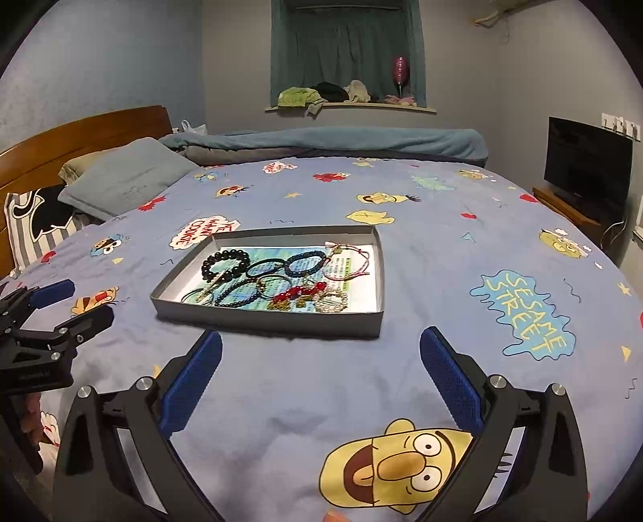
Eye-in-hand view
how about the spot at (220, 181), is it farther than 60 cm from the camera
yes
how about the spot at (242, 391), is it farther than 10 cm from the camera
yes
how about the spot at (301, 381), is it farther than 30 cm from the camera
no
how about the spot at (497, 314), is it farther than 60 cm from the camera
no
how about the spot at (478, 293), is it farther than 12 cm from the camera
yes
